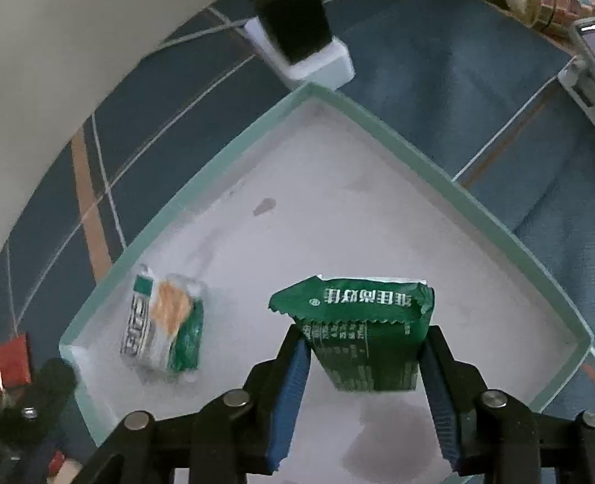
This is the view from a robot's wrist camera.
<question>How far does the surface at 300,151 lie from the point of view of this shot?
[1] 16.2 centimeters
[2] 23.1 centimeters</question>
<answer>2</answer>
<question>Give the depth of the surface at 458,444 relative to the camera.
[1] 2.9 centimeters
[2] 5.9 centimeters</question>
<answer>2</answer>
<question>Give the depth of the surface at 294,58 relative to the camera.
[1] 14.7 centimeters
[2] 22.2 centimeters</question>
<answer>2</answer>
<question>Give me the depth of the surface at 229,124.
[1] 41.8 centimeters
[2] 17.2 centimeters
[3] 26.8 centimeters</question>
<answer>3</answer>
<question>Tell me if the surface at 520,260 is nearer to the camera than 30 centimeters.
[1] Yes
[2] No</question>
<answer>1</answer>
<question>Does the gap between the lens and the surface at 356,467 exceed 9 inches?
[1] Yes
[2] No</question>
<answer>2</answer>
